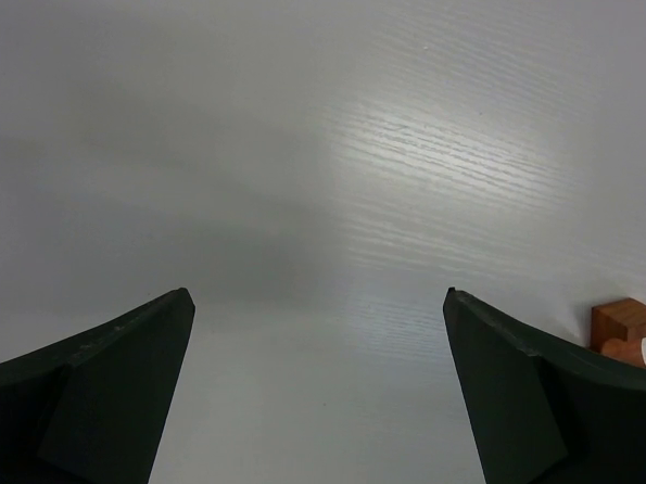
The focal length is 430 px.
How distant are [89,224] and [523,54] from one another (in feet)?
0.787

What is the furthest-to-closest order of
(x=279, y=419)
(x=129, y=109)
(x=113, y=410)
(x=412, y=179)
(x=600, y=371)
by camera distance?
(x=279, y=419) → (x=412, y=179) → (x=129, y=109) → (x=113, y=410) → (x=600, y=371)

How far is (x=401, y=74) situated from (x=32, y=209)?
196 millimetres

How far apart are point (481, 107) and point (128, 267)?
20.5 cm

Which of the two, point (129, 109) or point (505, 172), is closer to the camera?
point (129, 109)

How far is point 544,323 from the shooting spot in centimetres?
26.6

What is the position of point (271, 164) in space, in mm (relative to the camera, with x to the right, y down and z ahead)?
(-26, -40, 220)

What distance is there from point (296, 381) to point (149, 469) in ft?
0.482

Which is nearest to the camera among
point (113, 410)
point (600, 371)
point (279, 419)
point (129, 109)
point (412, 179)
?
point (600, 371)

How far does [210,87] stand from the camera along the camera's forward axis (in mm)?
206

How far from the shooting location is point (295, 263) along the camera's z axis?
236 millimetres

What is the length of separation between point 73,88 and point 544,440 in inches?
8.95

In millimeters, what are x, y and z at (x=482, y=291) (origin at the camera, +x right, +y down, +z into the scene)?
(97, 30, 254)

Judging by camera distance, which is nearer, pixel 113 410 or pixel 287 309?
pixel 113 410

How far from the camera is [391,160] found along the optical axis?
8.88 inches

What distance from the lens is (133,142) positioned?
21.0cm

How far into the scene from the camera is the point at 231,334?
24.4 centimetres

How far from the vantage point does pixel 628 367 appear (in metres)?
0.077

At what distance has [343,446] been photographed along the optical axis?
275mm

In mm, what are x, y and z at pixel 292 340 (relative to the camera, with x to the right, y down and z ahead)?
(-18, 58, 249)

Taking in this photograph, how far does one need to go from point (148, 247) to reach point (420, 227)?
0.148 meters

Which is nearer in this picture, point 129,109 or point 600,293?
point 129,109

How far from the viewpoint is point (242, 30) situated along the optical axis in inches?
7.90
